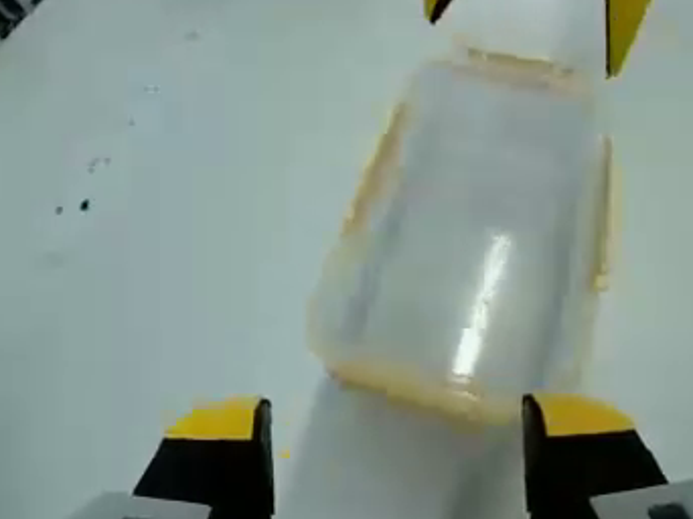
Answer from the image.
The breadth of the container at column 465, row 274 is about 16 centimetres.
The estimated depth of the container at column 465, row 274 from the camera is 24 centimetres.
